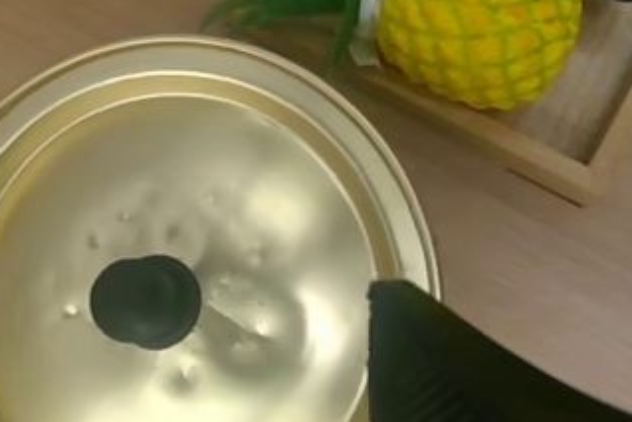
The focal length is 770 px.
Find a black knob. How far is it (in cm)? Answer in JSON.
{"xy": [147, 300], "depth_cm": 21.3}
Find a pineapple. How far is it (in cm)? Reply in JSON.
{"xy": [472, 20], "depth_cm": 24.5}
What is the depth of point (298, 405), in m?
0.227
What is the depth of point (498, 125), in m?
0.278
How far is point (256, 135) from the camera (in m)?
0.247
